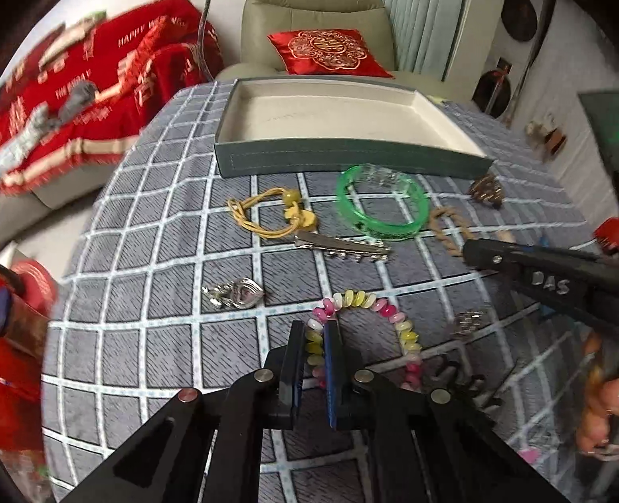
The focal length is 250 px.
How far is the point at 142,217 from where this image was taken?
0.571 ft

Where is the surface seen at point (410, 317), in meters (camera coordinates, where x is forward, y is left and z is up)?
(0.139, -0.062, -0.040)

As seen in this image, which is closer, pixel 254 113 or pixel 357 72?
pixel 254 113

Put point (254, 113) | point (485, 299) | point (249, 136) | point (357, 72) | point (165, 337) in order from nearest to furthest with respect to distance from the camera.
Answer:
point (165, 337), point (485, 299), point (249, 136), point (254, 113), point (357, 72)

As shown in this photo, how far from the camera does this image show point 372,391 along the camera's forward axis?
0.067 m

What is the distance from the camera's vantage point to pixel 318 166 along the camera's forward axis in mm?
202

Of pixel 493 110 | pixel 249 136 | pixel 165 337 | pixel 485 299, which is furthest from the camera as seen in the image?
pixel 493 110

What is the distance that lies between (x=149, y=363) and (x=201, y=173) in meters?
0.166

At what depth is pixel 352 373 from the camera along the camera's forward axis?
0.080 m

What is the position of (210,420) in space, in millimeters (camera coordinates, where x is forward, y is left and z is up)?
(60, 32, -53)

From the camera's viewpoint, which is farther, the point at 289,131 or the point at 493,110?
the point at 493,110

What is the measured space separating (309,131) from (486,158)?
0.655 feet

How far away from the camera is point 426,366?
12.1 centimetres

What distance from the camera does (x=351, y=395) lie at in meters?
0.070

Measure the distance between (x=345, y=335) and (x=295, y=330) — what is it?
0.037 metres

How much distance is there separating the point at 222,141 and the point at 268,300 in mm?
150

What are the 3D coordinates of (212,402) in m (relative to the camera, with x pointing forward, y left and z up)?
(0.066, 0.033, -0.049)

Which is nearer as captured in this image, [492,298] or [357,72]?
[492,298]

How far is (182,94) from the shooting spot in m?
0.341

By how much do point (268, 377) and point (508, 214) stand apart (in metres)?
0.290

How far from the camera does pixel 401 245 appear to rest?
6.71 inches

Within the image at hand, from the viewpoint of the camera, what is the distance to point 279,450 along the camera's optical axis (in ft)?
0.302

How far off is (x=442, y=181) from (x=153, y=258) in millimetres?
273
